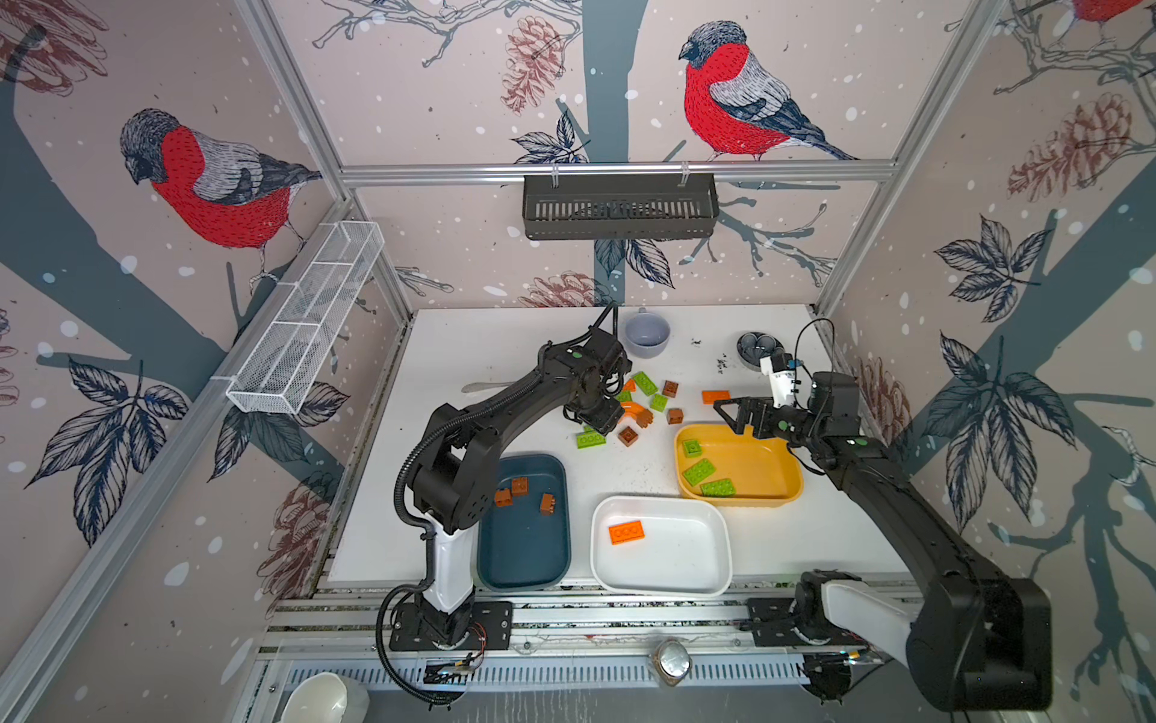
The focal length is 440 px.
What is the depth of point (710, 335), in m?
1.195
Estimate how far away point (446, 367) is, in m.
1.132
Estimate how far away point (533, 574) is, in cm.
78.6
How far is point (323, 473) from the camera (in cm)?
91.6
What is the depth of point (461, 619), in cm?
65.0
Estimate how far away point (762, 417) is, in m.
0.730
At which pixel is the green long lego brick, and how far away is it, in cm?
(724, 487), 89.7 cm
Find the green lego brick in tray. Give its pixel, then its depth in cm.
(705, 468), 92.6 cm
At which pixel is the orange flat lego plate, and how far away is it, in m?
(621, 532), 0.839 m
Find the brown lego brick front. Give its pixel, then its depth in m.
(627, 435), 0.968 m
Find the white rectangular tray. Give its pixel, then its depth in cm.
(640, 544), 83.0 cm
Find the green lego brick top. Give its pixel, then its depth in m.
(643, 380), 1.084 m
